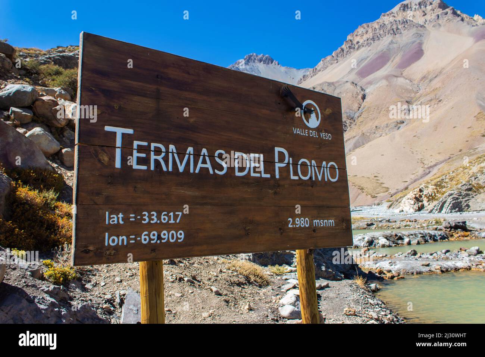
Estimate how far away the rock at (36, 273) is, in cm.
545.7
